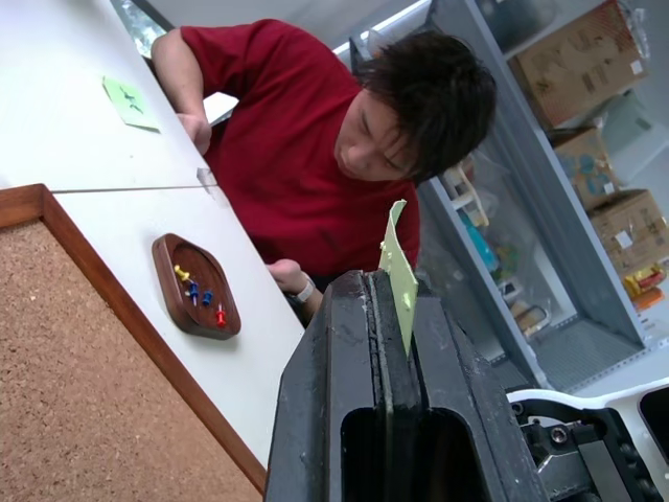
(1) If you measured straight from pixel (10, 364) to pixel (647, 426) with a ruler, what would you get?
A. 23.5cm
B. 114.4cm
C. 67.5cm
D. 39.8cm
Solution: A.
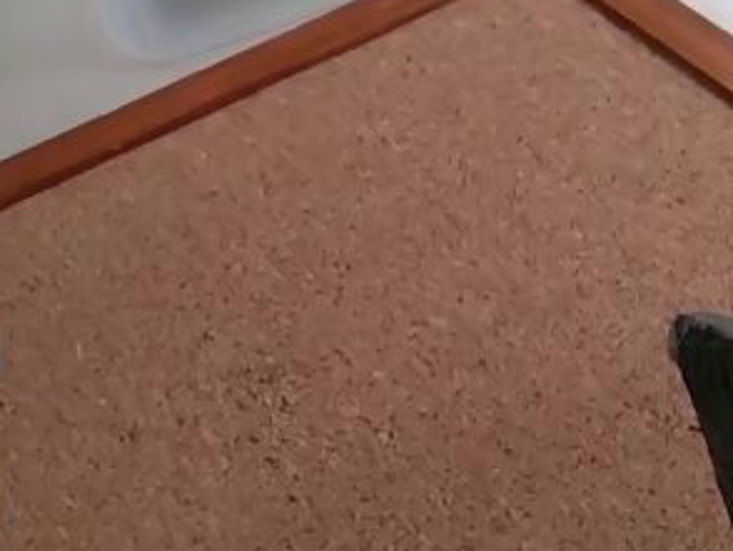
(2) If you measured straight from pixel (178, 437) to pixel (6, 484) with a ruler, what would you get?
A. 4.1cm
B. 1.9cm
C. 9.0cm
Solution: A.
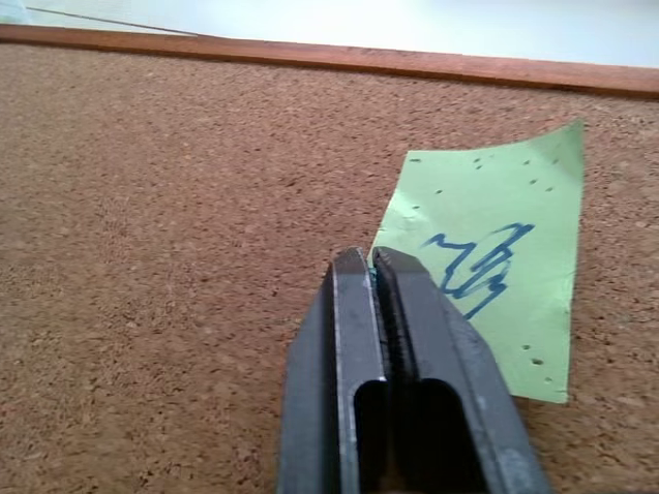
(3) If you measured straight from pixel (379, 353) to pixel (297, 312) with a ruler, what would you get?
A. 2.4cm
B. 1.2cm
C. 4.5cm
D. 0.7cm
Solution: C.
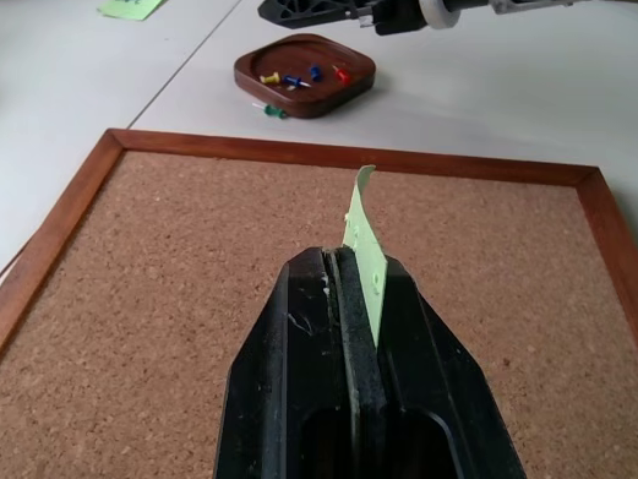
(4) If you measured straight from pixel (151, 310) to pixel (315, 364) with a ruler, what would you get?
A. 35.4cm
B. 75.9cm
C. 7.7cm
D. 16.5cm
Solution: D.
